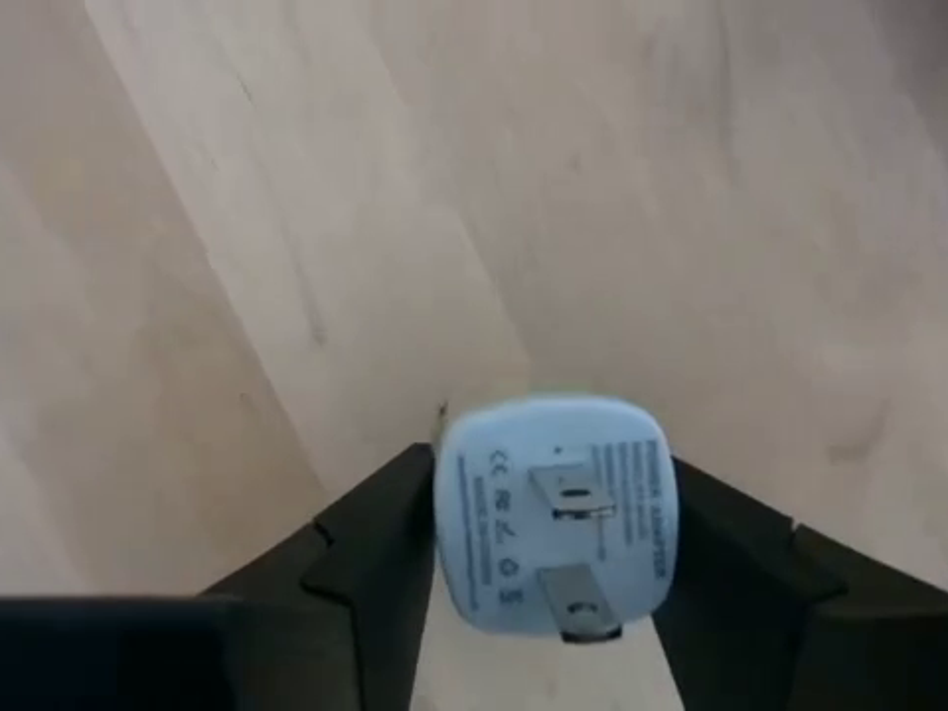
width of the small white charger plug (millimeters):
30
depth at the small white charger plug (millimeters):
78
